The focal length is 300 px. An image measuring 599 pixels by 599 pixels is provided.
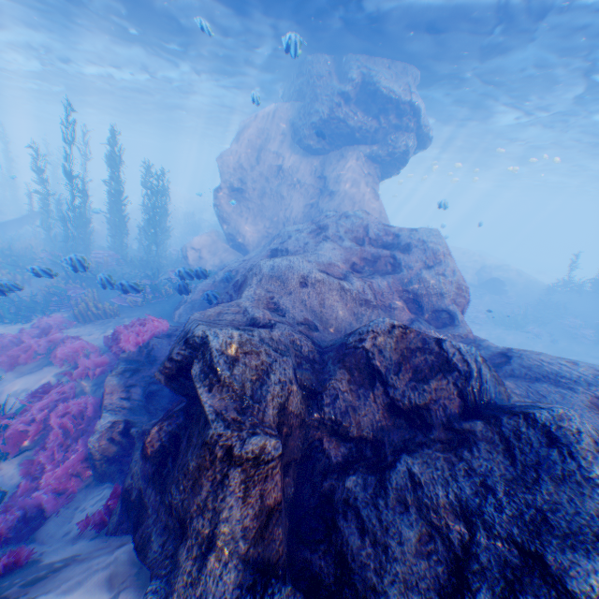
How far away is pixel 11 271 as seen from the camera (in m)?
13.5

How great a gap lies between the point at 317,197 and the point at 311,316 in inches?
429

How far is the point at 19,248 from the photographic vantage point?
1752 centimetres

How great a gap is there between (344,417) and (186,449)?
208cm

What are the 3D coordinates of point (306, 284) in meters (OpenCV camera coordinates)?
(0.17, -0.37, 7.09)

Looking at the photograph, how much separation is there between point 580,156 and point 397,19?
2686cm

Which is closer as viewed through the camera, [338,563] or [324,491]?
[338,563]

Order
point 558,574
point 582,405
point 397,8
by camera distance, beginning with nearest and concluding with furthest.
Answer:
point 558,574 → point 582,405 → point 397,8

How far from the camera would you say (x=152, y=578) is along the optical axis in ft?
9.66

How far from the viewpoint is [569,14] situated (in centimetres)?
1000

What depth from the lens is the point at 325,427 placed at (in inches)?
161

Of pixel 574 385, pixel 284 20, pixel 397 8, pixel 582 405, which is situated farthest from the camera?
pixel 284 20

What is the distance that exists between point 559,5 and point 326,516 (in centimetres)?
1572

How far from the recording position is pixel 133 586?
9.50 feet

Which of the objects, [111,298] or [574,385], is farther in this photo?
[111,298]

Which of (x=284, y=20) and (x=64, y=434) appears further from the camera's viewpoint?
(x=284, y=20)

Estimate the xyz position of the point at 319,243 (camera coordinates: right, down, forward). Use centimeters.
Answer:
(66, -183, 985)

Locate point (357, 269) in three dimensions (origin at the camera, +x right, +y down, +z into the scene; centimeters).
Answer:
(173, -91, 899)

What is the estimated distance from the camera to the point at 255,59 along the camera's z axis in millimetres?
16547

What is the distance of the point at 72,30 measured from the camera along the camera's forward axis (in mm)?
16078

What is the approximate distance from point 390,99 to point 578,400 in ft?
46.3

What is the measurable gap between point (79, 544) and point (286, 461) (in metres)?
3.25

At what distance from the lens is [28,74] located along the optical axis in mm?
25156
